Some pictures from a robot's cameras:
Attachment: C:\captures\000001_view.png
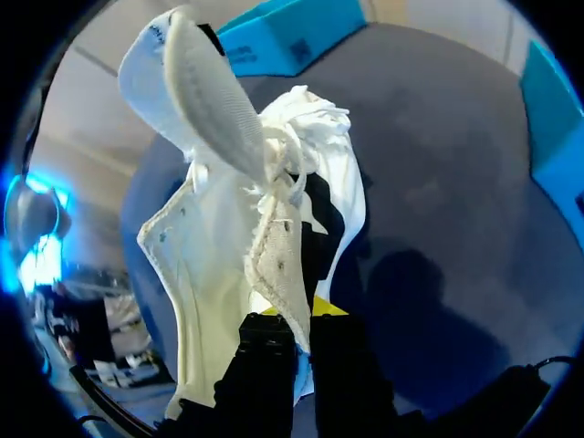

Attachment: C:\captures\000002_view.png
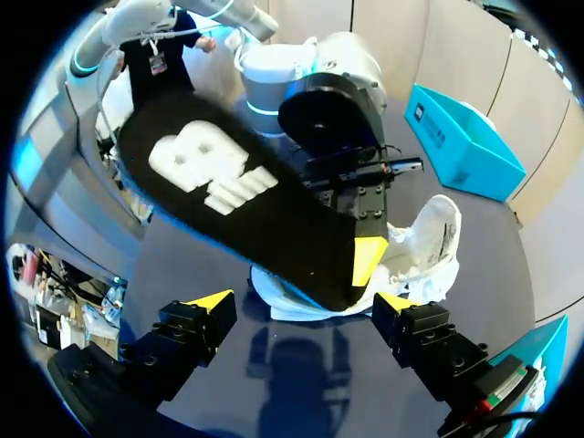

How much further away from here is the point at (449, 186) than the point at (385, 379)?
approximately 182 millimeters
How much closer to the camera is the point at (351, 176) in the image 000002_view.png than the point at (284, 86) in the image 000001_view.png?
126 millimeters
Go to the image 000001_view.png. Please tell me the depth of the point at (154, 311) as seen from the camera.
approximately 292 millimeters
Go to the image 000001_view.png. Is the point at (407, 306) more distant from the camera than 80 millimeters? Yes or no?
yes
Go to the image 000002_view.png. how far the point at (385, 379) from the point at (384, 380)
approximately 4 millimeters
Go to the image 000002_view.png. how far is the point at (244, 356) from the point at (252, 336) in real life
approximately 32 millimeters
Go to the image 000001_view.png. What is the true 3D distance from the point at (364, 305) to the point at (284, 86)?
approximately 356 millimeters
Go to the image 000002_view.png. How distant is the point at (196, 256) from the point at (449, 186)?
approximately 555 millimeters
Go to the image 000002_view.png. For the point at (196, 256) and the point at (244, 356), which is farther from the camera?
the point at (196, 256)
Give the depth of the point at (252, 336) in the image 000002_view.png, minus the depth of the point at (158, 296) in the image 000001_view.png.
-70 millimeters
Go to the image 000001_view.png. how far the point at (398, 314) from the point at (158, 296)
approximately 418 millimeters
